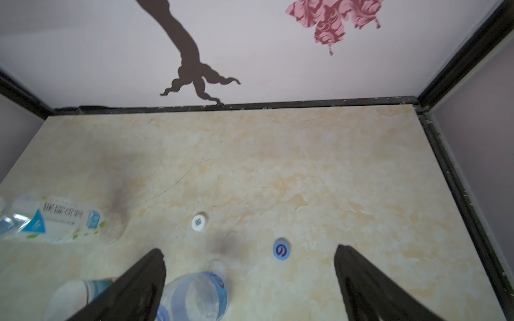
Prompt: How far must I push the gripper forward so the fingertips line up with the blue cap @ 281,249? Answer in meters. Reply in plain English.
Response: For the fingertips to be even with the blue cap @ 281,249, the arm must advance 0.163m.

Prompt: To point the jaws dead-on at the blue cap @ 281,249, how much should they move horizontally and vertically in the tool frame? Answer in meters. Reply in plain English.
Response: Aligning the claw with the blue cap @ 281,249 in the gripper frame takes 0.055m to the right and 0.210m down.

